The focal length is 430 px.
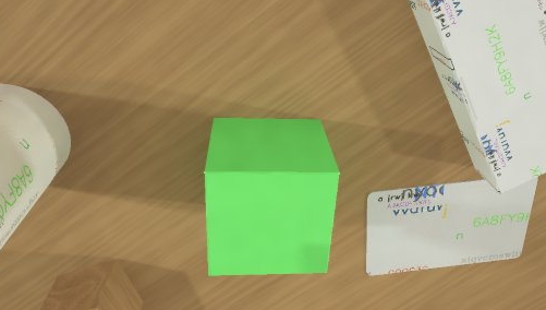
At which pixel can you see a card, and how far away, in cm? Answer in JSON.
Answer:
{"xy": [446, 225], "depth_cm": 22.1}

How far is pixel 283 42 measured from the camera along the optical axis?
17.2 centimetres

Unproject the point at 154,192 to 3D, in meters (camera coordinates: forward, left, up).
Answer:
(0.203, 0.054, -0.017)

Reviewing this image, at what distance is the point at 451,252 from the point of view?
23.0cm

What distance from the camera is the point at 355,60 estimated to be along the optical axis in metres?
0.177

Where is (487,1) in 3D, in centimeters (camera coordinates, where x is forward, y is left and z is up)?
(14.4, -7.4, 5.3)

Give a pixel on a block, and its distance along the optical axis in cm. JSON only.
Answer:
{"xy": [269, 197], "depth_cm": 15.2}

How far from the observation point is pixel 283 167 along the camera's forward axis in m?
0.151

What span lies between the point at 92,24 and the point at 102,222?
9.2 cm

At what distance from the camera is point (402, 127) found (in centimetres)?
19.3

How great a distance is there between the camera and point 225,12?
166mm

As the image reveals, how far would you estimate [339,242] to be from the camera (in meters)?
0.223

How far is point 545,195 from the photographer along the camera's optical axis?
216 millimetres
